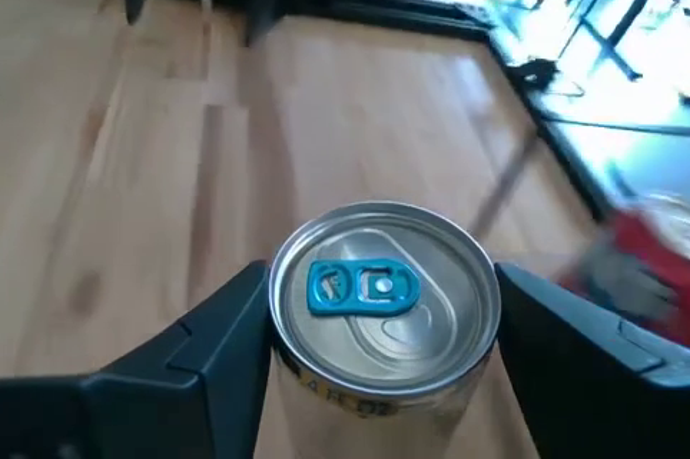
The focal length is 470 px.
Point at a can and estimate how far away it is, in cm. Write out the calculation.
Location: (384, 346)
Opposite edges: (275, 330), (497, 330)
Size in the image = 497 - 275 = 222 px
True size ≈ 4.4 cm
Depth = focal length · true size / size in the image = 470 · 4.4 / 222 = 9.3 cm
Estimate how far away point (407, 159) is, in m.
0.498
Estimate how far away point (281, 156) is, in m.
0.456
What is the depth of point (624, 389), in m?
0.061
